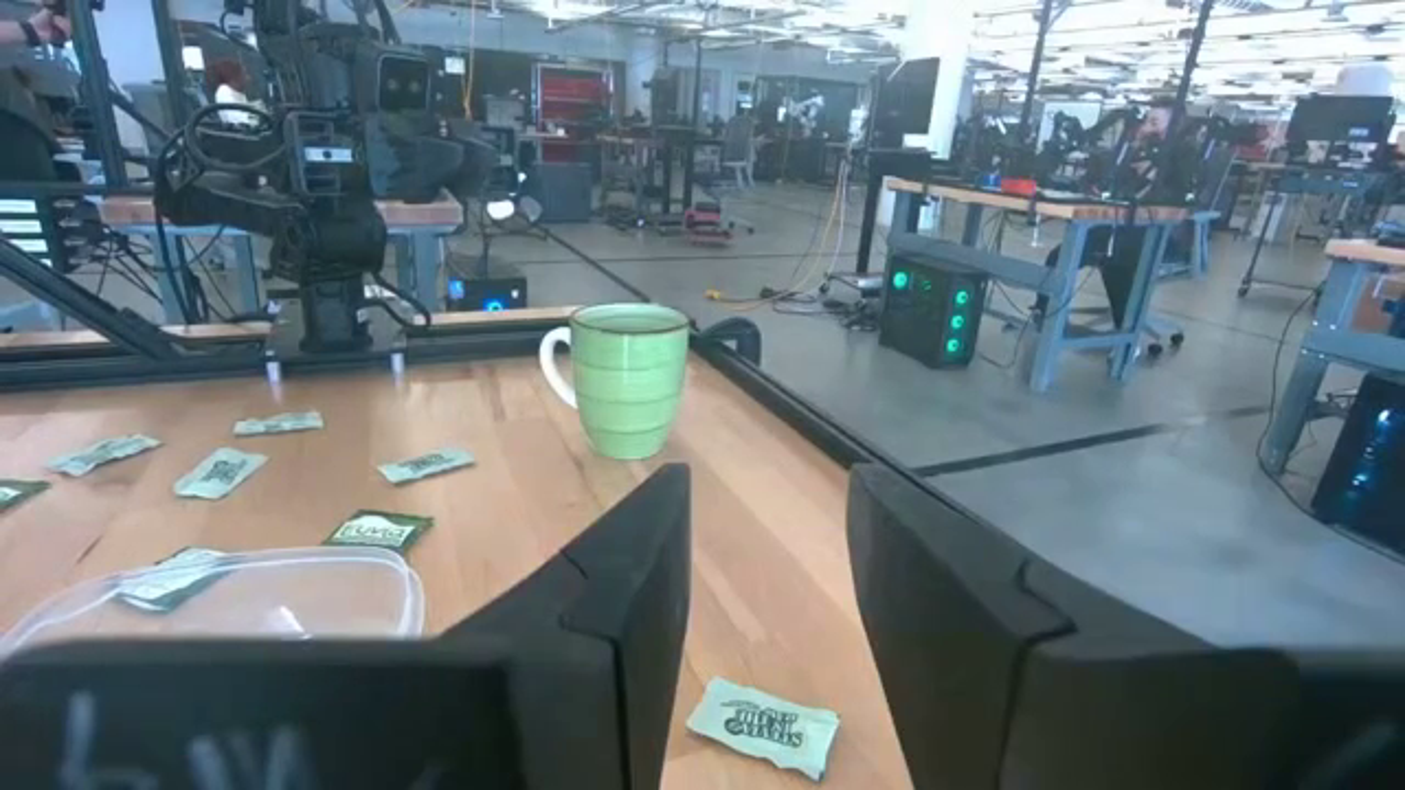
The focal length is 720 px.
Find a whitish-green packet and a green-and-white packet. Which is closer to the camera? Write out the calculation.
Whitish-green packet: at (778, 731), depth ≈ 30.4 cm
Green-and-white packet: at (231, 464), depth ≈ 49.7 cm
Comparison: 30.4 < 49.7
Answer: whitish-green packet
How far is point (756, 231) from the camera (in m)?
4.906
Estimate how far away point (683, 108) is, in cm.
487.7
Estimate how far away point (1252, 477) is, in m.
2.602
